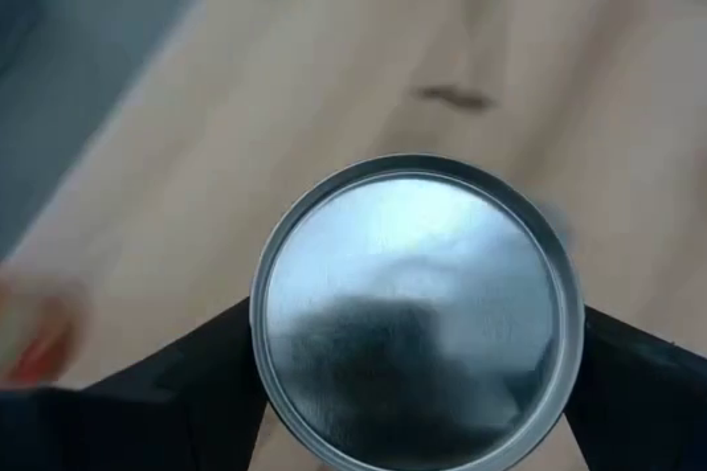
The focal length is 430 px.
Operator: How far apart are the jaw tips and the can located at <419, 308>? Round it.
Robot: 2 centimeters
